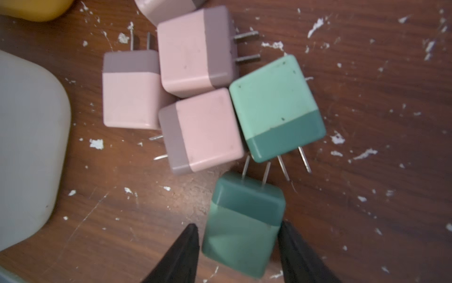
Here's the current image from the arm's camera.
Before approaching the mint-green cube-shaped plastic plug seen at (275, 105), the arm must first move two centimetres to the right and six centimetres up.
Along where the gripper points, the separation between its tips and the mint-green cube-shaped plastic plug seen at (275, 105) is three centimetres.
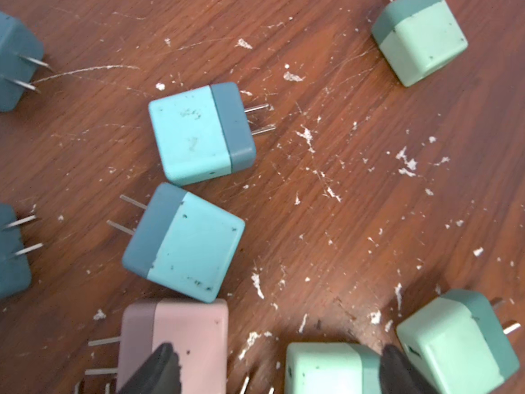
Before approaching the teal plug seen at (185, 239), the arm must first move four centimetres to the left and zero centimetres up.
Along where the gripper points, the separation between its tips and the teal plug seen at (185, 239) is five centimetres.
